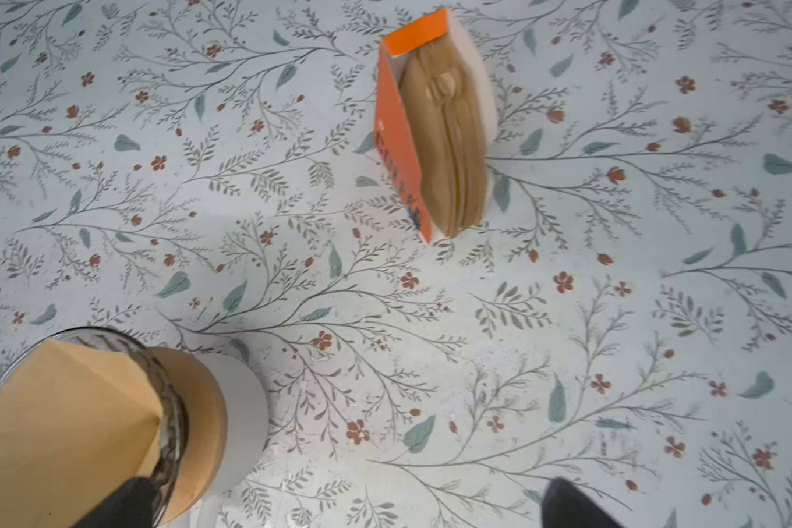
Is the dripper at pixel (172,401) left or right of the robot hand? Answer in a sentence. For alignment with the dripper at pixel (172,401), the direction of travel is left.
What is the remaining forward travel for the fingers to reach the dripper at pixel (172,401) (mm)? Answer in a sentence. In the gripper's forward direction, the gap from the tips to the dripper at pixel (172,401) measures 84 mm.
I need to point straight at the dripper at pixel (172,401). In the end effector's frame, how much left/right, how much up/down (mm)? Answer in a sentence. The in-plane displacement from the gripper axis to the dripper at pixel (172,401) amounts to 85 mm left and 50 mm down.
